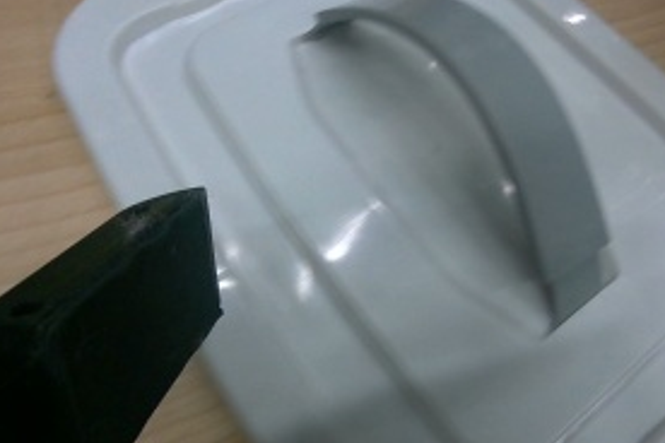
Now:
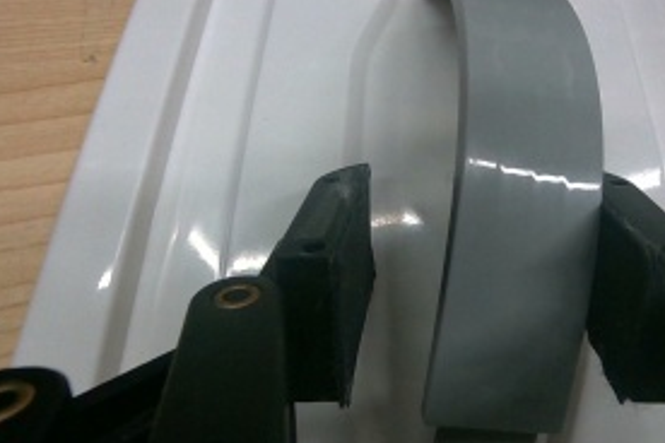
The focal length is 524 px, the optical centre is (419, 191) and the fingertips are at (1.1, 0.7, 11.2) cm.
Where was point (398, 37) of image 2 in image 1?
[320, 76]
